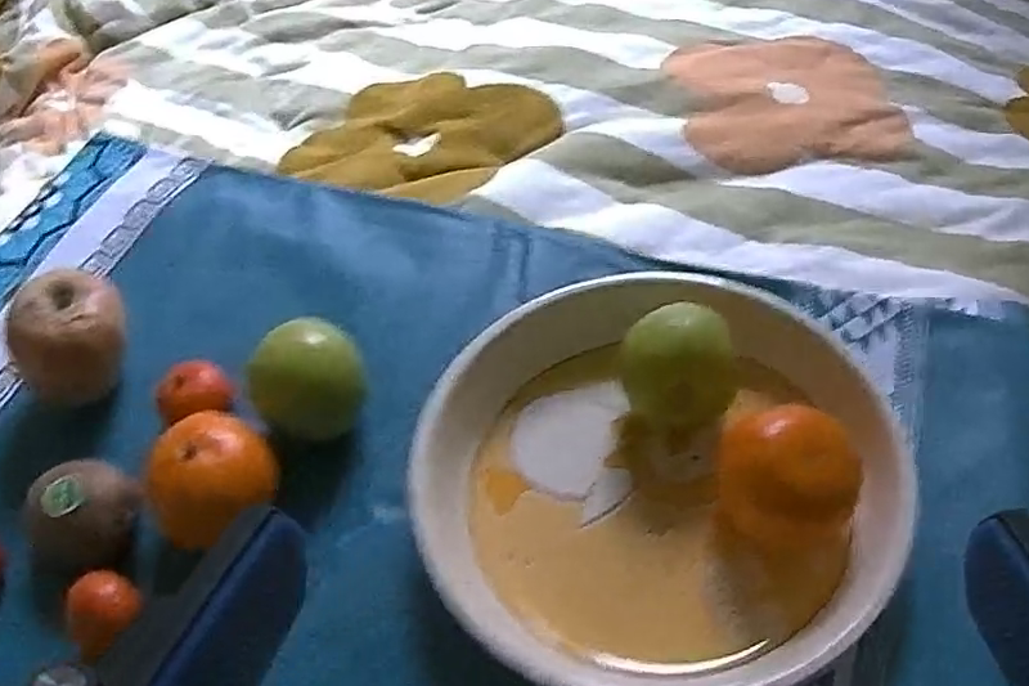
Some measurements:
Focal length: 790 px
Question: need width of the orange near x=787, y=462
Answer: roughly 5.6 cm

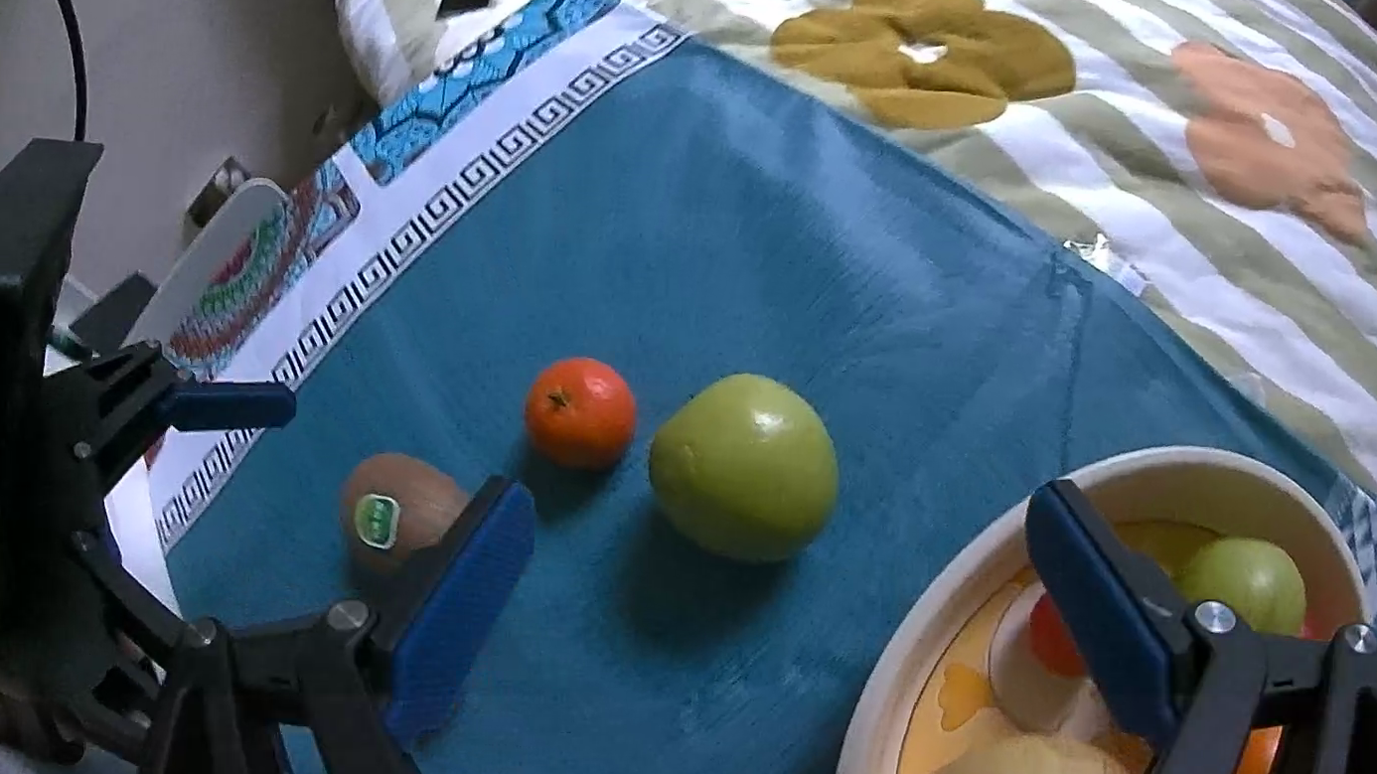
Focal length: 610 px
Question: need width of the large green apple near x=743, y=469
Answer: roughly 5.1 cm

